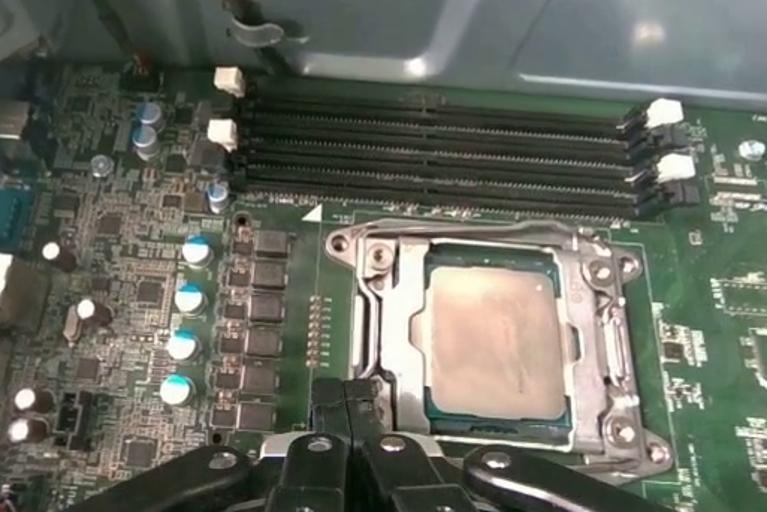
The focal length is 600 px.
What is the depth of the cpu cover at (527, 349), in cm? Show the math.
True size: about 8.4 cm
Edge pixels: (349, 345), (630, 352)
Apparent size = sqrt((630 - 349)^2 + (352 - 345)^2) = 281 px
Depth = focal length * true size / apparent size = 600 * 8.4 / 281 = 17.9 cm
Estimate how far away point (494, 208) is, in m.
0.199
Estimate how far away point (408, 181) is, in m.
0.200
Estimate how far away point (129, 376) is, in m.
0.175
